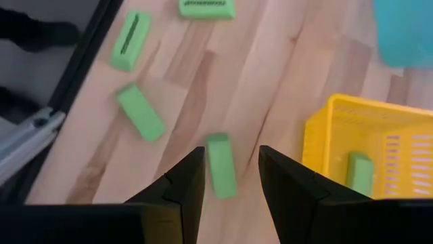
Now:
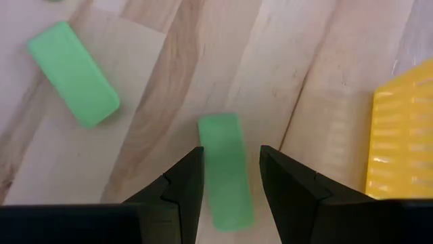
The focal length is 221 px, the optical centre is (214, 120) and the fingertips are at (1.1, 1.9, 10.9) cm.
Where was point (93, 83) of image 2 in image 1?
[151, 117]
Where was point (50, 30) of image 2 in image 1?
[128, 88]
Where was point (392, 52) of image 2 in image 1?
[318, 96]
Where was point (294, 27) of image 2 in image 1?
[261, 84]
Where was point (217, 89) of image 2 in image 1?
[217, 120]
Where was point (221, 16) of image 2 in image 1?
[219, 78]
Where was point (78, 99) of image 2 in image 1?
[143, 126]
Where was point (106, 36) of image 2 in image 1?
[155, 90]
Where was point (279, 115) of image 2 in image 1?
[252, 135]
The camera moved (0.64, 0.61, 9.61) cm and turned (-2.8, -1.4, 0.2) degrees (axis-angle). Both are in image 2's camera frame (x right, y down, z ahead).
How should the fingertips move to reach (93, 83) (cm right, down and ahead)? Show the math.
Match in image 1: (151, 117)
Lens distortion: small
Corrected for the turn = (151, 117) rotated by (2.8, 1.4, -0.2) degrees = (157, 106)
Disparity in x = 157 − 93 = 64 px
Pixels from centre = 157 − 214 = -57 px
Depth = (focal length × move right − pixels from centre × move ahead) / disparity = (221 × 0.64 − (-57) × 9.61) / 64 = (141.44 − (-547.77)) / 64 = 689.21 / 64 = 10.8 cm
Right of the camera = (x − centre x) × depth / focal length = (93 − 214) × 10.8 / 221 = -5.9 cm
Down from the camera = (y − centre y) × depth / focal length = (83 − 120) × 10.8 / 221 = -1.8 cm
From the fingertips = (right, down, depth) − fingertips = (-5.9, -1.8, 10.8) − (1.1, 1.9, 10.9) = (-7.0, -3.7, -0.1) cm
Between the fingers? no
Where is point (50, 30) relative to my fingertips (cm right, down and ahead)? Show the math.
Match in image 1: (128, 88)
Lens distortion: small
Corrected for the turn = (128, 88) rotated by (2.8, 1.4, -0.2) degrees = (133, 78)
Disparity in x = 133 − 50 = 83 px
Pixels from centre = 133 − 214 = -81 px
Depth = (focal length × move right − pixels from centre × move ahead) / disparity = (221 × 0.64 − (-81) × 9.61) / 83 = (141.44 − (-778.41)) / 83 = 919.85 / 83 = 11.1 cm
Right of the camera ≈ -8.4 cm
Down from the camera ≈ -4.6 cm
From the fingertips = (right, down, depth) − fingertips = (-8.4, -4.6, 11.1) − (1.1, 1.9, 10.9) = (-9.5, -6.5, 0.2) cm
Between the fingers? no
